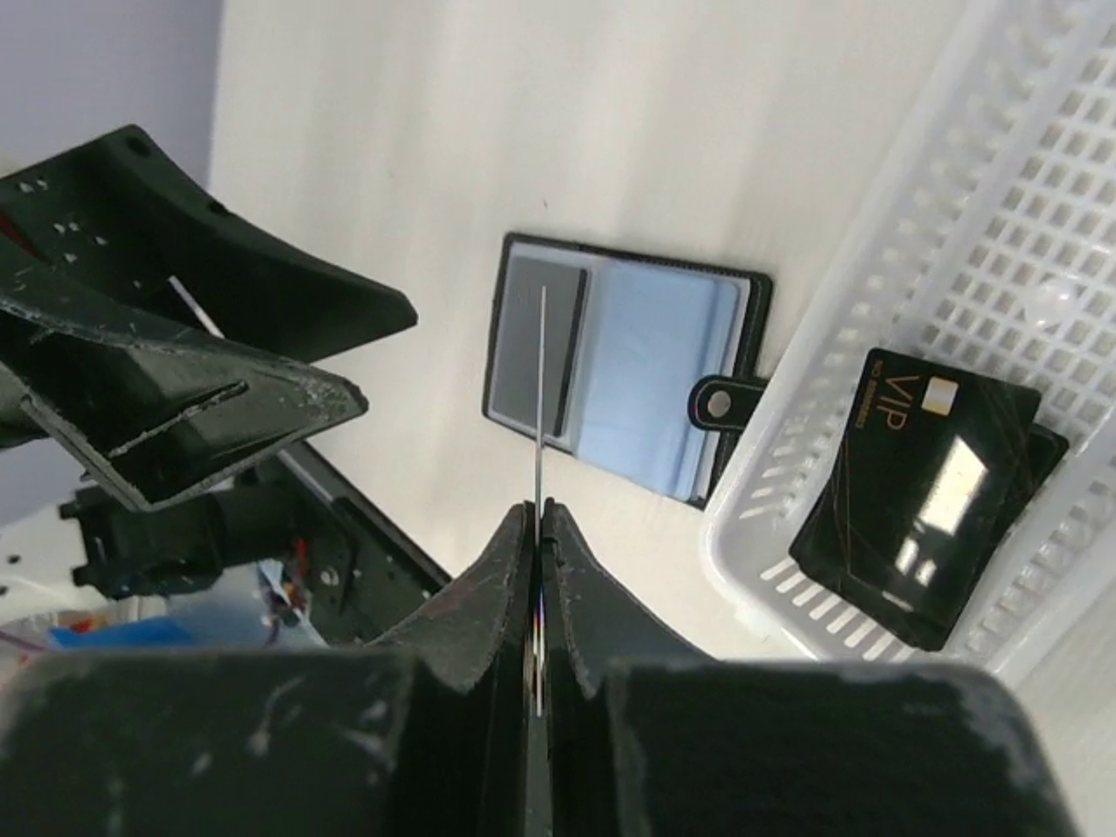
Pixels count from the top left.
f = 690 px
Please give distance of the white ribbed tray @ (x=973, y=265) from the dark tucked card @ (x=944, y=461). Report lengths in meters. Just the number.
0.065

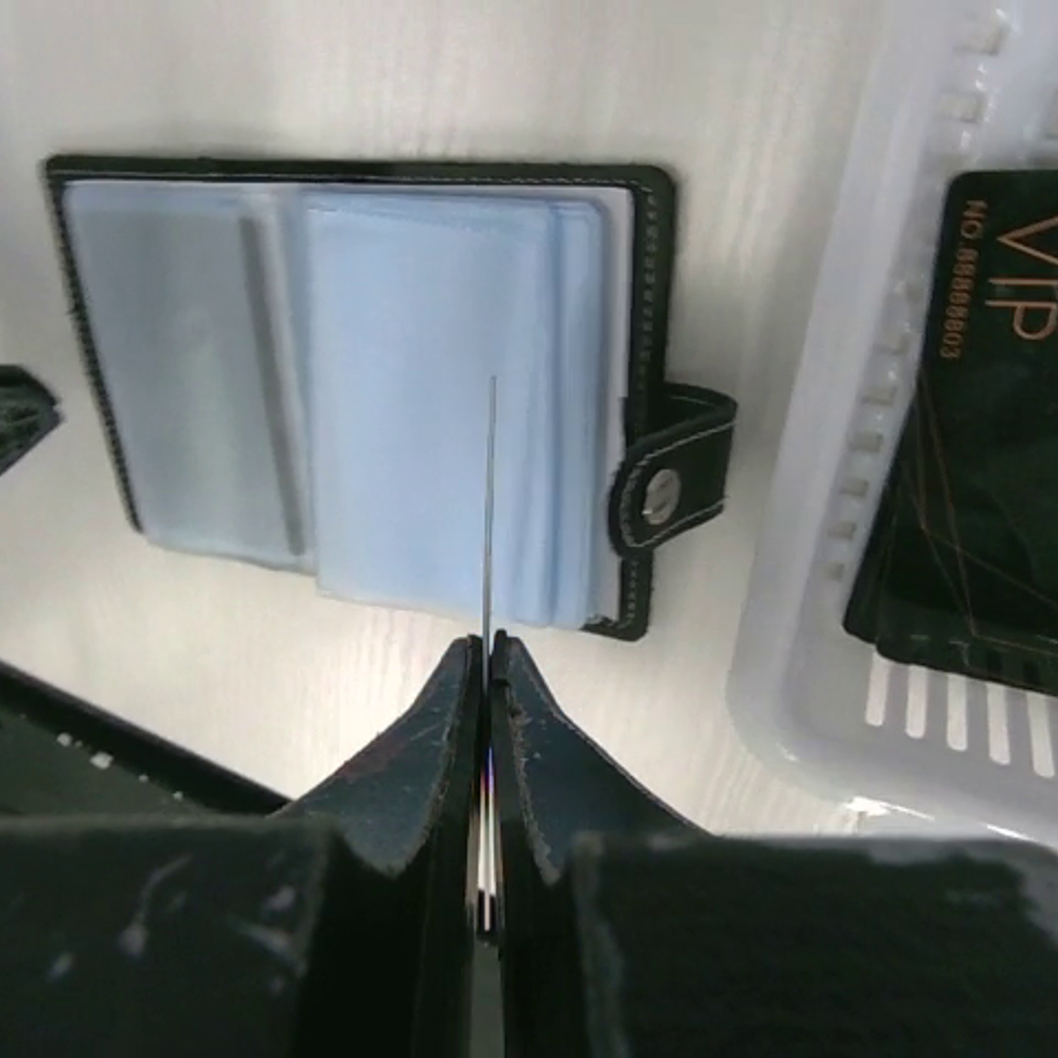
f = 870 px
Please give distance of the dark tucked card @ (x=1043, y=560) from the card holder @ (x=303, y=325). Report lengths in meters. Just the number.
0.156

